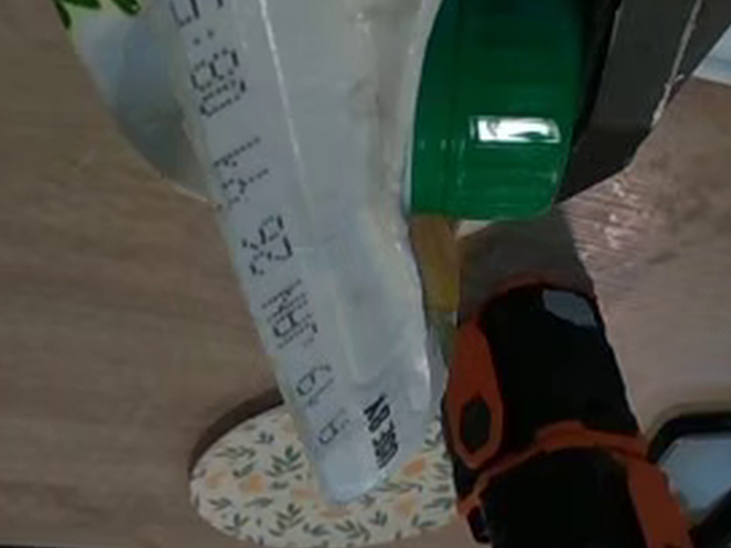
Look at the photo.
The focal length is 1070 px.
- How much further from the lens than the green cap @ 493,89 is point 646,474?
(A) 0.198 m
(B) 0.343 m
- B
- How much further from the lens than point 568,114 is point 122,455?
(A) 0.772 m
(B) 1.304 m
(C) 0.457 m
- C
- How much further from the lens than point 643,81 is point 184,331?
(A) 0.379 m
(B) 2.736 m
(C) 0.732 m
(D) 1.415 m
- A
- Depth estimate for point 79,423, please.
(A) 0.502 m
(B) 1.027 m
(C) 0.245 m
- A
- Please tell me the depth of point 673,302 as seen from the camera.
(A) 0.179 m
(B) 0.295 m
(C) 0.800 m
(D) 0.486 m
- D
